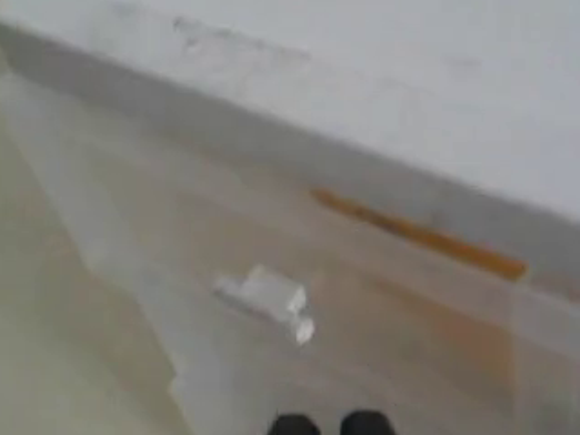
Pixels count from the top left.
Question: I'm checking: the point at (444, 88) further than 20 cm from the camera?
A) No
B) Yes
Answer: A) No

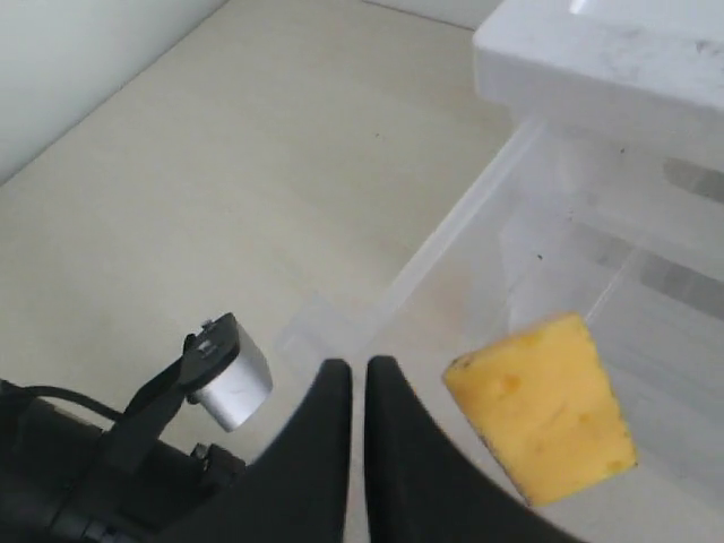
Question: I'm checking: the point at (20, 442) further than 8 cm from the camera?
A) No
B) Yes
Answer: B) Yes

